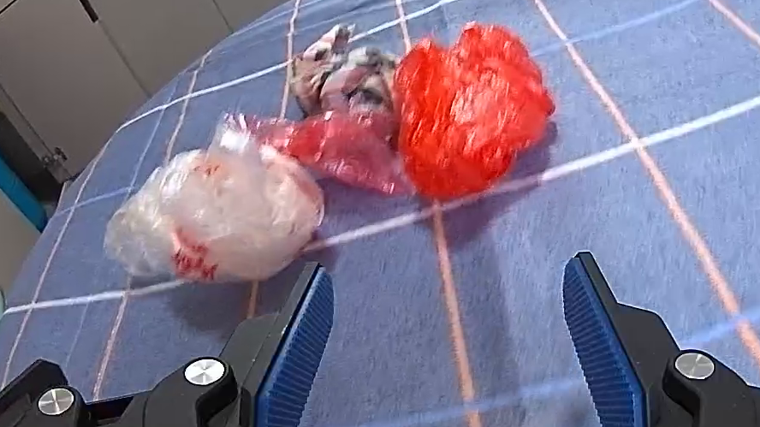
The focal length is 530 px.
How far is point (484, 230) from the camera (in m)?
0.209
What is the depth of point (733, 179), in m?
0.183
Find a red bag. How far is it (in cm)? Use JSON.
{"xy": [475, 102], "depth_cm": 20.6}
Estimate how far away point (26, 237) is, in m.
1.178
